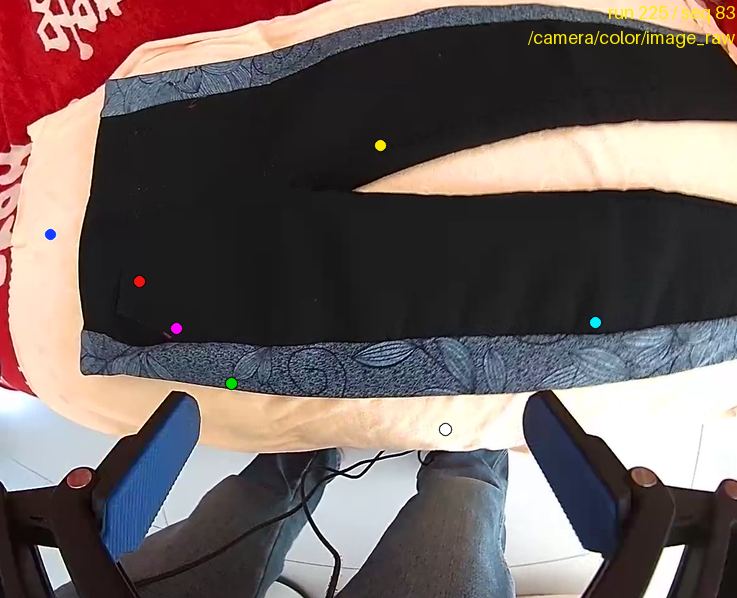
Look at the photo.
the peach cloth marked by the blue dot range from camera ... 41.6 cm
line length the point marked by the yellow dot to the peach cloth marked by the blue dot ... 48.6 cm
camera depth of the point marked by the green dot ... 34.5 cm
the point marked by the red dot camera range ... 35.5 cm
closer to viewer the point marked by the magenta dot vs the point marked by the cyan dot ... The point marked by the cyan dot
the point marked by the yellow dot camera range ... 32.3 cm
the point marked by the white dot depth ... 34.0 cm
